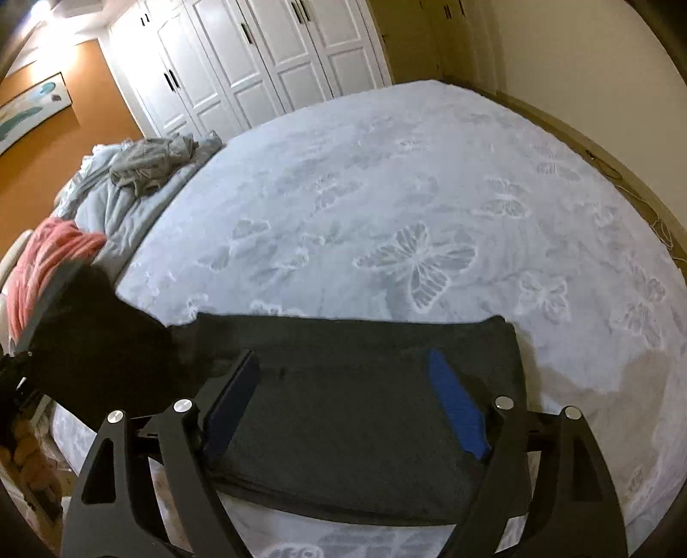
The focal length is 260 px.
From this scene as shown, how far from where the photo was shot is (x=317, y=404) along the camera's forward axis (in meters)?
0.215

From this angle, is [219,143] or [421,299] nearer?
[421,299]

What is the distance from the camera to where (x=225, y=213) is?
58.0cm

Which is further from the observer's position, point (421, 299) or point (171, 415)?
point (421, 299)

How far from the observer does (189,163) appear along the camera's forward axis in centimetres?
108.5

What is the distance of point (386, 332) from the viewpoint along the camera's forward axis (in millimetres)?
244

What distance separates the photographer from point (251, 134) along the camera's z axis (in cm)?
122.1

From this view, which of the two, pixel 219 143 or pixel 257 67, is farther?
pixel 257 67

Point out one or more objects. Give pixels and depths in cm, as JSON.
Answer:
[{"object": "pale butterfly-print bedspread", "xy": [411, 223], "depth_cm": 34.4}, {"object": "dark grey pants", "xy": [356, 412], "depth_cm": 20.1}]

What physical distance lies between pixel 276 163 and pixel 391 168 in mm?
382

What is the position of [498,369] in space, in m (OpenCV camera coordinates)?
(0.123, 0.073, 0.175)

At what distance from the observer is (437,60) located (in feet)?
8.742

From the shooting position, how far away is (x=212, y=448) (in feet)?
0.205

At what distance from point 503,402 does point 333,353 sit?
19.0 centimetres

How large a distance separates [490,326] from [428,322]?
5.9 cm

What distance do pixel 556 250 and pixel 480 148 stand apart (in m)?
0.300

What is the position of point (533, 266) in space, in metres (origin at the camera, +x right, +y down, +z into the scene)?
(0.211, -0.013, 0.238)

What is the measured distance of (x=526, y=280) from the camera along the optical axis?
0.231 meters
